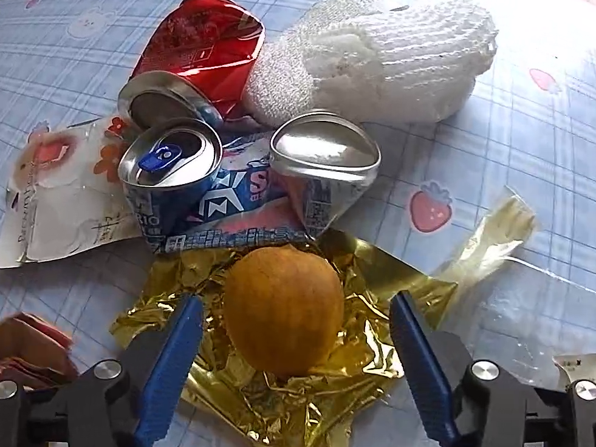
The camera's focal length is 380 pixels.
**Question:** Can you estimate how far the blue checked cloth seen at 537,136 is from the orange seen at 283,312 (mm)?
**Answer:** Just about 206 mm.

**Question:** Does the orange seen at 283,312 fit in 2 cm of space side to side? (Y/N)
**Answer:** N

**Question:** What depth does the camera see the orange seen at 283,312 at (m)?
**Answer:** Somewhere near 0.131 m.

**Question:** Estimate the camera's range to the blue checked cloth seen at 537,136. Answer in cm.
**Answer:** The depth is 21.2 cm.

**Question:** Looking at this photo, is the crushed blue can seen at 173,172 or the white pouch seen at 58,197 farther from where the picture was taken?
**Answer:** The white pouch is deeper.

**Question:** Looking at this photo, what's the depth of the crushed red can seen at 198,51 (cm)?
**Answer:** Roughly 22.3 cm from the viewpoint.

